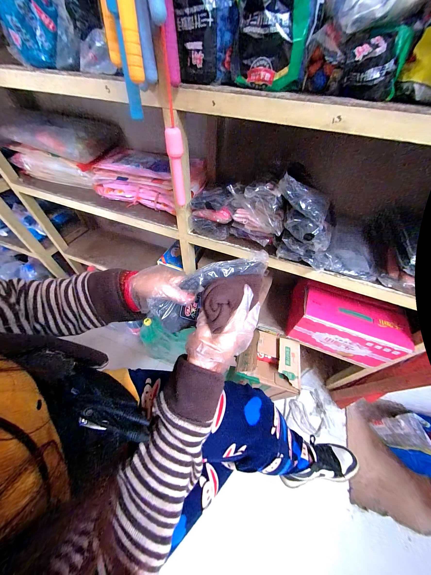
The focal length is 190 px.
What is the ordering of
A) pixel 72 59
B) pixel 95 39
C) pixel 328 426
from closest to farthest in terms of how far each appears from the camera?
pixel 95 39 → pixel 72 59 → pixel 328 426

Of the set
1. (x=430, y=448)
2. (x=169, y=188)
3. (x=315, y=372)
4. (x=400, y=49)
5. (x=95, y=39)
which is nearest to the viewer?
(x=400, y=49)

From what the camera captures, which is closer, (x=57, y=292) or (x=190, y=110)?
(x=57, y=292)

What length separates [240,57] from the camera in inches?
11.17

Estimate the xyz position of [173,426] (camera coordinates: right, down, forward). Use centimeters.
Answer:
(-4.8, 16.0, 22.0)

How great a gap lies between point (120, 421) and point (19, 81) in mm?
735

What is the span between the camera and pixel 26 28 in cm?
33.8

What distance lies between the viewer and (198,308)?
0.31 metres

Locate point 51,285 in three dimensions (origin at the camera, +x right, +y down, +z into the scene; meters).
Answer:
(-0.261, -0.004, 0.301)

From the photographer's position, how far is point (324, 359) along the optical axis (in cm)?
96.7

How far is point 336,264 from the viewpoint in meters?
0.47

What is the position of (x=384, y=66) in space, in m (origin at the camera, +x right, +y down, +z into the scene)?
(0.221, -0.289, 0.248)

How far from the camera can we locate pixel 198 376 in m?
0.24

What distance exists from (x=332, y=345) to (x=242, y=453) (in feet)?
1.57

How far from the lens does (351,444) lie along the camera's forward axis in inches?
31.33

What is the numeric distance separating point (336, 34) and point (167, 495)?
58.6cm

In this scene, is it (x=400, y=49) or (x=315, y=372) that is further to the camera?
(x=315, y=372)

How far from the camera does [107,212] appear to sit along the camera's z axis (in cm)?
62.4

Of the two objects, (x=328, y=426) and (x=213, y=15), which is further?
(x=328, y=426)

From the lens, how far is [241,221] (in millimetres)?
486

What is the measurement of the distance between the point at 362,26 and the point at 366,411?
1209 mm

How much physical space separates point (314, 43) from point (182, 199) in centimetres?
30.1

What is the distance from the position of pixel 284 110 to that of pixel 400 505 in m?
1.25
